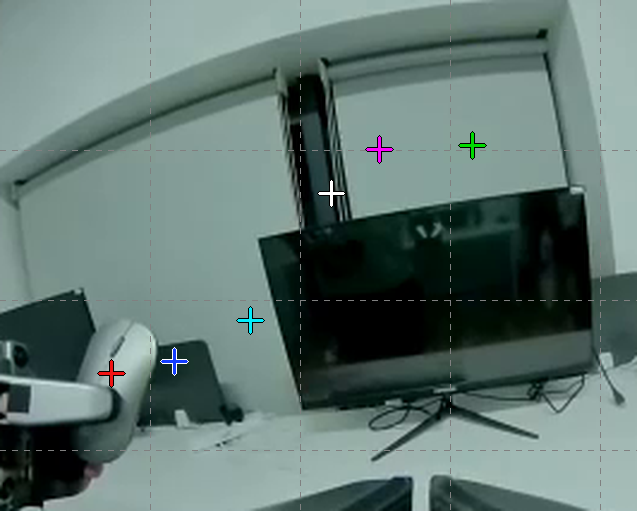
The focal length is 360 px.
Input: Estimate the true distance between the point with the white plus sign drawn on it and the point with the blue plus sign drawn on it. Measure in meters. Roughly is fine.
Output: 0.68
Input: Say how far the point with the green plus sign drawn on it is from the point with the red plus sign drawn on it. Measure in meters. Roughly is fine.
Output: 1.05
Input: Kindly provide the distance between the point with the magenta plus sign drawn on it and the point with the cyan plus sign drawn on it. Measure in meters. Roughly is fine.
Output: 0.66
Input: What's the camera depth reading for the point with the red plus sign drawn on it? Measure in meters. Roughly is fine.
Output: 0.26
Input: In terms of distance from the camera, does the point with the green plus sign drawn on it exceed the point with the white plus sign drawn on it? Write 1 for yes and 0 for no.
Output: 0
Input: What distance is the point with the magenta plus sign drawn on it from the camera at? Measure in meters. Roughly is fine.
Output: 1.09
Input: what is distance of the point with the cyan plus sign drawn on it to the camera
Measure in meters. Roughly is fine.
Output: 1.17
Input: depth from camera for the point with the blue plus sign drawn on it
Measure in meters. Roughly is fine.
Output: 1.03
